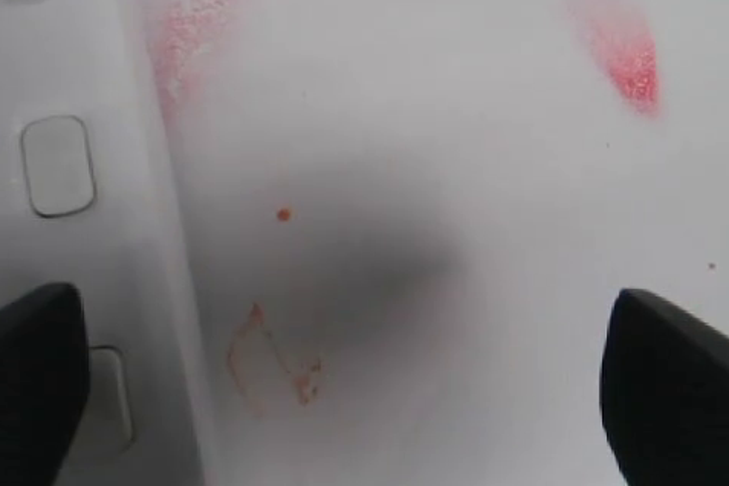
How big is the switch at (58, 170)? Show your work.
Real size ≈ 1.8 cm
Endpoints: (49, 118), (66, 215)
Size in pixels = √((66 - 49)² + (215 - 118)²) = 98 px
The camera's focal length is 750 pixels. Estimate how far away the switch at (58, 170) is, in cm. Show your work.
Depth = focal length · real size / size in pixels = 750 · 1.8 / 98 = 13.8 cm
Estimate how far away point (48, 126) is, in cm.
13.8
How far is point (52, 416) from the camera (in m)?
0.11
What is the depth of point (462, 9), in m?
0.18
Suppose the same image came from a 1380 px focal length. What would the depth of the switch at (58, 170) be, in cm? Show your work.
Depth = focal length · real size / size in pixels = 1380 · 1.8 / 98 = 25.3 cm
